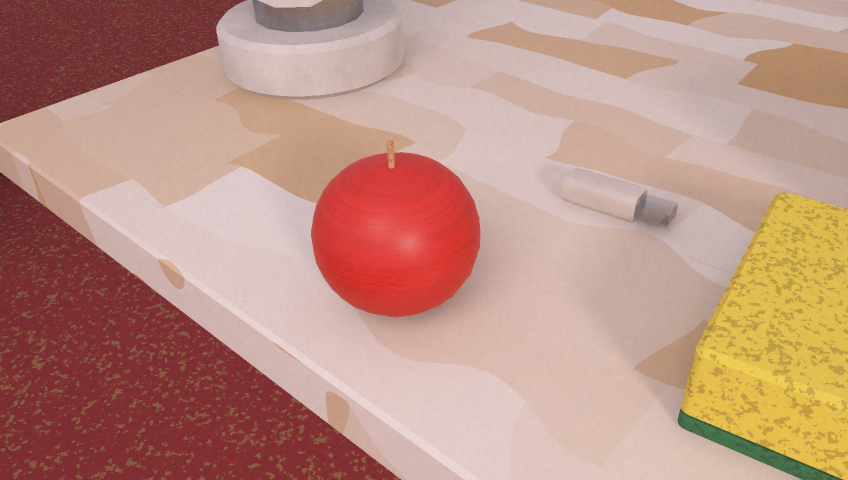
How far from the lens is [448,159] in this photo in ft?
1.26

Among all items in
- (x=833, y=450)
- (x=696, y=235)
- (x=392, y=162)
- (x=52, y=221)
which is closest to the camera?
(x=833, y=450)

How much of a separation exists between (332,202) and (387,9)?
257 mm

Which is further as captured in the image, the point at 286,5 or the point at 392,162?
the point at 286,5

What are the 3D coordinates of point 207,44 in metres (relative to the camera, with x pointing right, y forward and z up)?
(-0.800, 2.697, 0.723)

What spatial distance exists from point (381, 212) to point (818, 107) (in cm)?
30.3

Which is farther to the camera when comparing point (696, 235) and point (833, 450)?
point (696, 235)

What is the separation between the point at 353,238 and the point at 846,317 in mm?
159

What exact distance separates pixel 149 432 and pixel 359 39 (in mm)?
1000

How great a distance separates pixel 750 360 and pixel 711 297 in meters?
0.08

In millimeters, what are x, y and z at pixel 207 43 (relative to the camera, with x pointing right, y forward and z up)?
(-803, 2705, 729)

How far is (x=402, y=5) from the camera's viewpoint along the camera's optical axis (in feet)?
1.94

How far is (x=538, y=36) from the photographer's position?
0.53 meters

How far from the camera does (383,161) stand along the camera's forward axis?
266 millimetres

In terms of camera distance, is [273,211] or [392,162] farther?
[273,211]

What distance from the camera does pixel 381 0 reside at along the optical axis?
493 millimetres

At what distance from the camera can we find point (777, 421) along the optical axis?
0.701 feet

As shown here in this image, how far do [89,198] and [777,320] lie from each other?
0.31 metres

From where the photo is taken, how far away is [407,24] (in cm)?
55.5

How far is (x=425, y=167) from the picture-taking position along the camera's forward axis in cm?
26.5

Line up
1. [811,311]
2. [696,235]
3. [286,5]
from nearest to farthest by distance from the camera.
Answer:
[811,311] → [696,235] → [286,5]

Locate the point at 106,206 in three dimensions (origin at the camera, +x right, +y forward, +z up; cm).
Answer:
(-15.6, 35.9, 1.6)

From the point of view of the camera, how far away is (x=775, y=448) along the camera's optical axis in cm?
21.9
